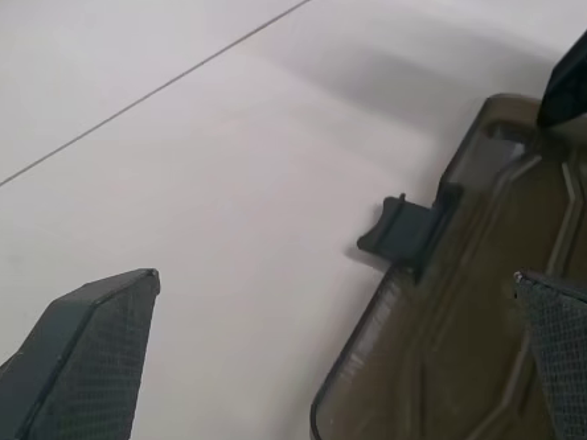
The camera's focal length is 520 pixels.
> In this picture, how far from the camera is point <308, 328>?
From the viewpoint of this photo, point <308, 328> is 19.3cm away.
> What's the distance from my viewpoint to point <402, 309>?
From the viewpoint of this photo, point <402, 309> is 19.2cm away.
> In this picture, how far from the camera is point <569, 130>?
From the lens, point <569, 130> is about 25.7cm away.
> What's the z-distance of point <377, 379> from the camera?
Point <377, 379> has a depth from the camera of 17.3cm.
> Does point <473, 231> or point <353, 393> sit farther from the camera?
Between point <353, 393> and point <473, 231>, the one that lies farther from the camera is point <473, 231>.
